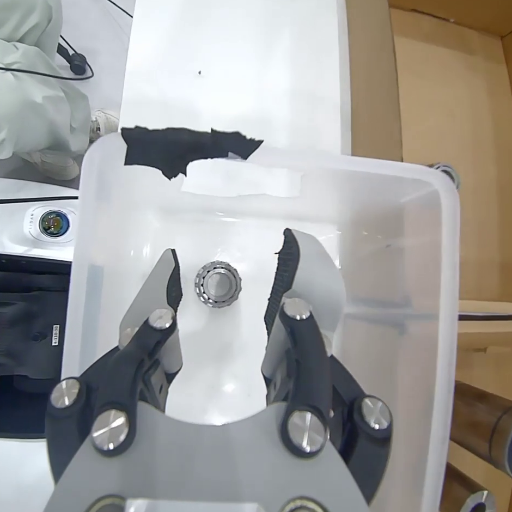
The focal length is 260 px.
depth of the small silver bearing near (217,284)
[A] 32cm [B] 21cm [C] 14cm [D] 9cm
B
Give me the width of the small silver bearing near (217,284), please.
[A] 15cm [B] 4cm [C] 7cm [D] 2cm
B
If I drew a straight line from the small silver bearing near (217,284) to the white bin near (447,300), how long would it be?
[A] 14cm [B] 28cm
A
